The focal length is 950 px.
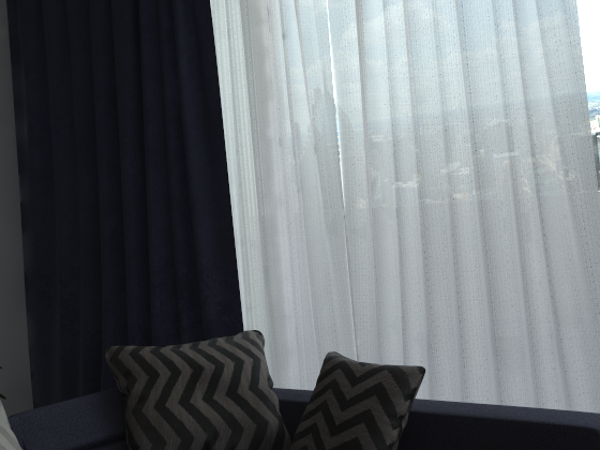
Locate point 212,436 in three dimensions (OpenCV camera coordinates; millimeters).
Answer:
(-290, 697, 3227)

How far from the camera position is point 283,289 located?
14.1 feet

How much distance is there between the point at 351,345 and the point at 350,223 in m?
0.51

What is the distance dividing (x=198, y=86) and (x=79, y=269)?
1.28m

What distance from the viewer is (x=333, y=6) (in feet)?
13.1

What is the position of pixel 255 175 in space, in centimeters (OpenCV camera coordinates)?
(-20, -23, 427)

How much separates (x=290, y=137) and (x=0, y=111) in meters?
1.97

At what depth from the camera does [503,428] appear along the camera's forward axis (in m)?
2.91

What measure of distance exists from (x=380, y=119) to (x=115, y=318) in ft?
6.07

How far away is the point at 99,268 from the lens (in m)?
4.99

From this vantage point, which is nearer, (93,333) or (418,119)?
(418,119)

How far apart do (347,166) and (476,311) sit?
80 cm

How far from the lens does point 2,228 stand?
526cm

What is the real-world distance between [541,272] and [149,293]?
2.07 meters

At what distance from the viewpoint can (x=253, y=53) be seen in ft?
14.0

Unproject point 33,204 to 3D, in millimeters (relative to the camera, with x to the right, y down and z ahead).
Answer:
(-1473, -117, 5241)

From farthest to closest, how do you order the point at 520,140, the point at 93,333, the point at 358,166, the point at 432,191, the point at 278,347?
the point at 93,333 → the point at 278,347 → the point at 358,166 → the point at 432,191 → the point at 520,140

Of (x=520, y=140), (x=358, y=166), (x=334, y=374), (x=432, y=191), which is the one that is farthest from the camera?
(x=358, y=166)

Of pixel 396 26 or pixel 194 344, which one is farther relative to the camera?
pixel 396 26

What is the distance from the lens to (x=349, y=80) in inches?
156

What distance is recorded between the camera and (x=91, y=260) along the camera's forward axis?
4.98 meters

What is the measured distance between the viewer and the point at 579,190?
3378 mm
